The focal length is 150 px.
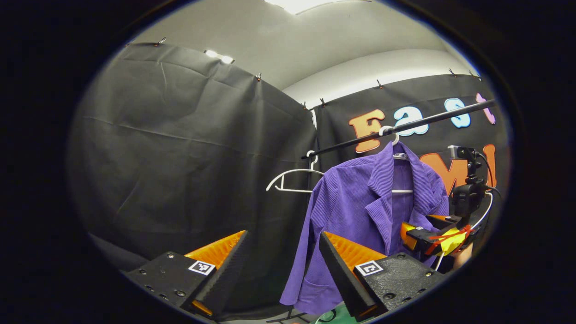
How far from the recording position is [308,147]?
1.08m

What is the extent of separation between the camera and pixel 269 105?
89.6 cm

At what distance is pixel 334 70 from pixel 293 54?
819 millimetres

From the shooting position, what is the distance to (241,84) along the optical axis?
0.75 metres

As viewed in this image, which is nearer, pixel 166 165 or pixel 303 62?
pixel 166 165

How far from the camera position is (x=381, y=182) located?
0.28 metres

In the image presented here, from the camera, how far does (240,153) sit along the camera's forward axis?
25.31 inches

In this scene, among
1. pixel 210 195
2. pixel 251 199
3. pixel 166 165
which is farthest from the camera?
pixel 251 199

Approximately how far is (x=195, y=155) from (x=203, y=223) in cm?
28.8

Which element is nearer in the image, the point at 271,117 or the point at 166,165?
the point at 166,165

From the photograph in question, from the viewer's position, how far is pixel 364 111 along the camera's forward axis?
93.1 centimetres

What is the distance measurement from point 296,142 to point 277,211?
1.737 ft

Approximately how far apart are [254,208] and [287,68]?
8.820 ft

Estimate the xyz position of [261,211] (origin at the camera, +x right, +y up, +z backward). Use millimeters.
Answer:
(-123, -265, -652)

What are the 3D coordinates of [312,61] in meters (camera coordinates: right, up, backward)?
(0.437, 2.028, -2.007)

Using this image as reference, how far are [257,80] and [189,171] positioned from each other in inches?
32.55

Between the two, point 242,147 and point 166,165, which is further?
point 242,147

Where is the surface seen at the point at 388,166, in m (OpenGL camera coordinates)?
(0.232, -0.011, -0.284)

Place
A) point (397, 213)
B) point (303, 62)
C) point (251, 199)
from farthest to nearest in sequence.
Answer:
1. point (303, 62)
2. point (251, 199)
3. point (397, 213)

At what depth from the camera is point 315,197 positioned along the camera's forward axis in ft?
1.17

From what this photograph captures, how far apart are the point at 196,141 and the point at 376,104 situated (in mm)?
1139

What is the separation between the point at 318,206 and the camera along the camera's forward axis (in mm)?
338

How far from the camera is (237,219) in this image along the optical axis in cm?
55.0
